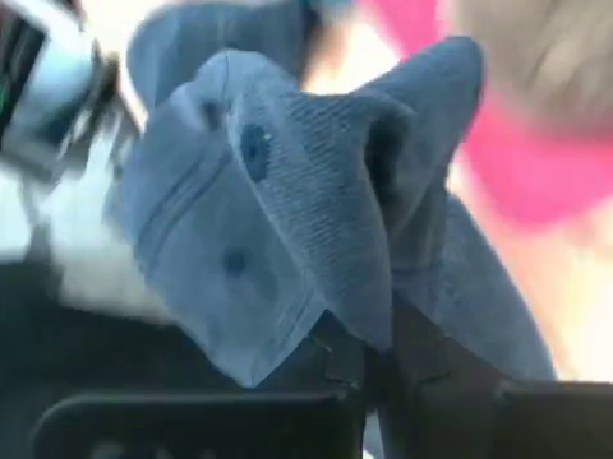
Question: Estimate the camera's range to the spot at x=399, y=174. Report lengths in cm.
Answer: About 9.7 cm

Question: What distance separates the spot at x=399, y=174 from the spot at x=367, y=133 in cm?
Answer: About 1.4 cm

Question: How far does the spot at x=353, y=369 lie from the point of view of this shot in cm?
Answer: About 6.3 cm

Question: What distance is the spot at x=217, y=305 from the camera at in cm?
Answer: About 12.6 cm

Question: farther from camera: the spot at x=138, y=109 than the spot at x=367, y=133? Write 1 for yes and 0 for no.
Answer: 1

Question: depth of the spot at x=411, y=250
Report lengths in cm.
Answer: About 10.5 cm

Question: What is the distance between the spot at x=411, y=250 and the spot at x=353, y=369, measured point to point in cm?
Answer: About 5.0 cm

Question: The spot at x=428, y=69 is how far from the camera in cm?
Answer: About 10.0 cm

